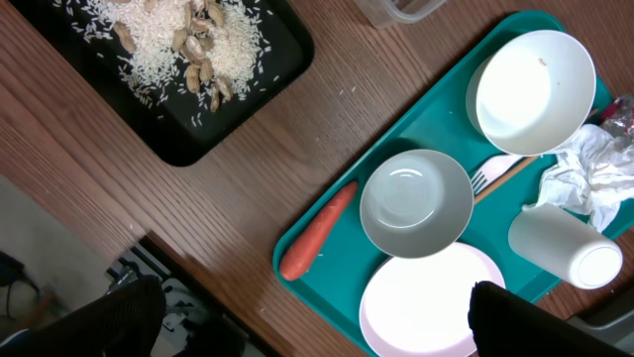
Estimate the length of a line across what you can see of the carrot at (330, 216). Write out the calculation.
True size ≈ 13.3 cm
Endpoints: (284, 277), (356, 184)
Apparent size = √((356 - 284)² + (277 - 184)²) = 118 px
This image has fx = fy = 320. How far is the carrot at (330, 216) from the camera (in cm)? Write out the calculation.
Distance from the camera = focal length · true size / apparent size = 320 · 13.3 / 118 = 36.1 cm
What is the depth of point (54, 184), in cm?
35.1
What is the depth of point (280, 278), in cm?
38.0
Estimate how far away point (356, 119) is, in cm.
35.5
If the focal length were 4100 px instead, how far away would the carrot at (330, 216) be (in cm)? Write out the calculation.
Distance from the camera = focal length · true size / apparent size = 4100 · 13.3 / 118 = 462.1 cm
